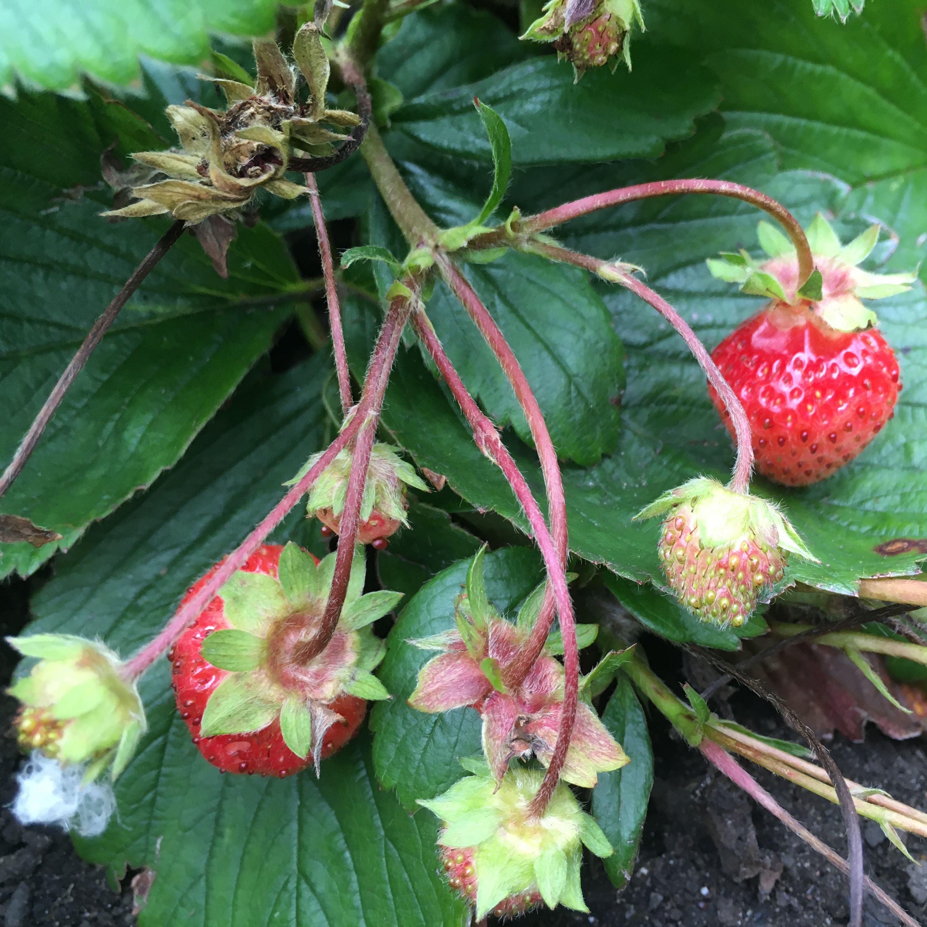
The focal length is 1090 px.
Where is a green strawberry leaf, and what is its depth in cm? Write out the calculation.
Location: (452, 732)
Edges: (396, 791), (496, 550)
Size in the image = √((496 - 396)² + (791 - 550)²) = 261 px
Physical size ≈ 3.9 cm
Distance = focal length · physical size / size in the image = 1090 · 3.9 / 261 = 16.3 cm
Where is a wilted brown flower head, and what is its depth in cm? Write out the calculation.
Location: (243, 139)
Edges: (109, 215), (327, 72)
Size in the image = √((327 - 109)² + (215 - 72)²) = 261 px
Physical size ≈ 3.6 cm
Distance = focal length · physical size / size in the image = 1090 · 3.6 / 261 = 15.0 cm
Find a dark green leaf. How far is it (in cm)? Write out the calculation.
Location: (568, 109)
Edges: (395, 124), (716, 97)
Size in the image = √((716 - 395)² + (124 - 97)²) = 322 px
Physical size ≈ 5.7 cm
Distance = focal length · physical size / size in the image = 1090 · 5.7 / 322 = 19.3 cm
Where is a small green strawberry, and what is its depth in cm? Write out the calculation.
Location: (721, 548)
Edges: (664, 493), (769, 595)
Size in the image = √((769 - 664)² + (595 - 493)²) = 146 px
Physical size ≈ 1.9 cm
Distance = focal length · physical size / size in the image = 1090 · 1.9 / 146 = 14.2 cm
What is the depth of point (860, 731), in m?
0.211
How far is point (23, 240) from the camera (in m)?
0.187
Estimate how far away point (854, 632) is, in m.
0.183
